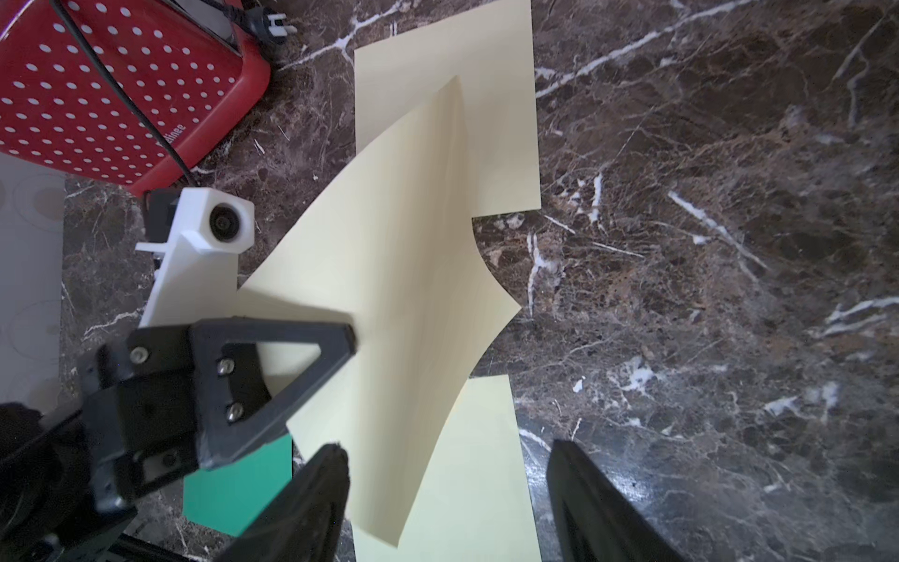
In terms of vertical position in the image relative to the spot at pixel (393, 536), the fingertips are further up.
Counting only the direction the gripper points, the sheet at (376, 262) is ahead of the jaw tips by 0.08 metres.
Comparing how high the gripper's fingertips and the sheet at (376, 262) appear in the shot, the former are lower.
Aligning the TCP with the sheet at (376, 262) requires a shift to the left.
